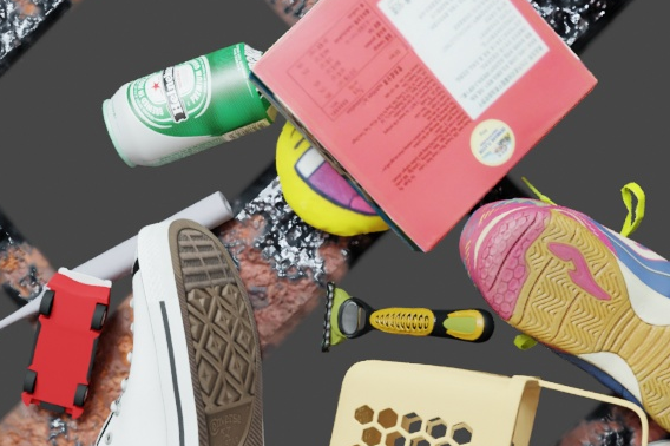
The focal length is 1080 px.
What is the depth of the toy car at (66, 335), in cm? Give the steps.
Edge pixels: (81, 274), (48, 409)
Actual span: about 8.7 cm
Span in the image = sqrt((81 - 48)^2 + (409 - 274)^2) = 139 px
Depth = focal length * actual span / span in the image = 1080 * 8.7 / 139 = 67.6 cm
